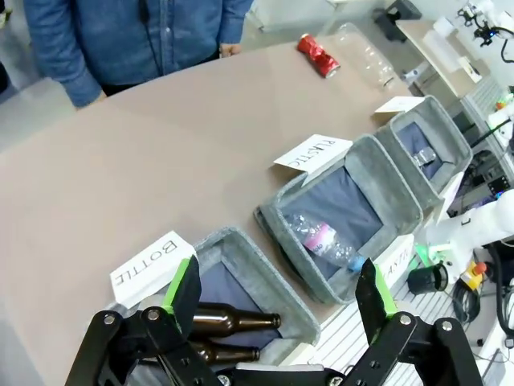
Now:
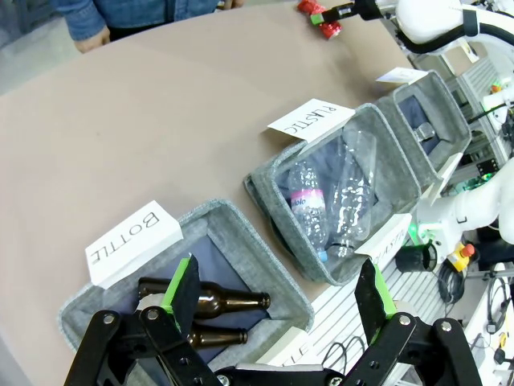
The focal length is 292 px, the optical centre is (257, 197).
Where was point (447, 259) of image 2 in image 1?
[460, 278]
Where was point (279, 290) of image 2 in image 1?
[289, 310]
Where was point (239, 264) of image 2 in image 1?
[252, 288]
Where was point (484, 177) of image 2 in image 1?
[497, 195]
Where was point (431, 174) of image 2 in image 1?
[432, 195]
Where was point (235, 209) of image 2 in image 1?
[244, 235]
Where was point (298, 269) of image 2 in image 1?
[307, 292]
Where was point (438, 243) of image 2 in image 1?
[449, 263]
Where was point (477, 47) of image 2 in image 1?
[479, 66]
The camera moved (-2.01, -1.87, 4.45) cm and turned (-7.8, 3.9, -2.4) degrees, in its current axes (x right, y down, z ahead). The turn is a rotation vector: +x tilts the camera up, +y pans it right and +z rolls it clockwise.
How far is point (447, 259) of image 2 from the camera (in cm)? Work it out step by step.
In image 1: (460, 278)
Lens distortion: too large to triangulate
Depth ≈ 83.2 cm
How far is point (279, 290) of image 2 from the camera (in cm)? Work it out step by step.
In image 1: (289, 310)
Lens distortion: too large to triangulate
Depth ≈ 41.8 cm
